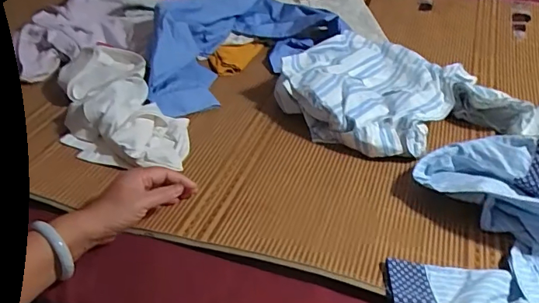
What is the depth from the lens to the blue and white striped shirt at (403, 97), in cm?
87.5
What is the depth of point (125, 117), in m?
0.783
